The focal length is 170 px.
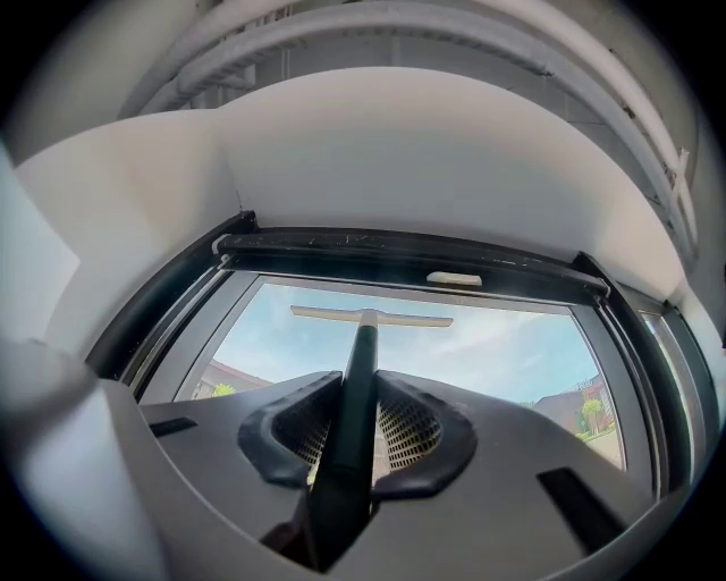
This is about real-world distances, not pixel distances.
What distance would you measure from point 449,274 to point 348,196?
238 millimetres

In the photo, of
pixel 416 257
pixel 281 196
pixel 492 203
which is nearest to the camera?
pixel 416 257

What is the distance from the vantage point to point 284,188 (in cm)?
31.7

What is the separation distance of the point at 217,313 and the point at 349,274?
247 millimetres

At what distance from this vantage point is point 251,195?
1.094 ft

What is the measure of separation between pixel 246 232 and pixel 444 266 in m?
0.417

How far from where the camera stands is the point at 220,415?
4.4 cm

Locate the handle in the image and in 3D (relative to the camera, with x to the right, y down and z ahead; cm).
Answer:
(352, 390), at (-0.5, 6.3, 9.5)

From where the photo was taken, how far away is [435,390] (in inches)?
2.89

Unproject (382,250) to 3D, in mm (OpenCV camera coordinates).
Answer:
(31, -51, 228)

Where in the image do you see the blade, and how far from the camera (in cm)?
[371,318], 15.7 cm

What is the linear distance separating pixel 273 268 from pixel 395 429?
0.828 ft

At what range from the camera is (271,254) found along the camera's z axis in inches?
9.82

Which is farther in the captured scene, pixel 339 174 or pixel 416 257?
pixel 339 174

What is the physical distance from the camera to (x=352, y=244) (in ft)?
0.767

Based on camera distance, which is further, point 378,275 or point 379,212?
point 379,212

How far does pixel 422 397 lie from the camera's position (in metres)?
0.069

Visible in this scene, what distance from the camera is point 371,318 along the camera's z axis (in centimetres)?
15.7

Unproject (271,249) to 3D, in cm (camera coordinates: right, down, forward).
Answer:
(-13.7, -6.1, 24.5)
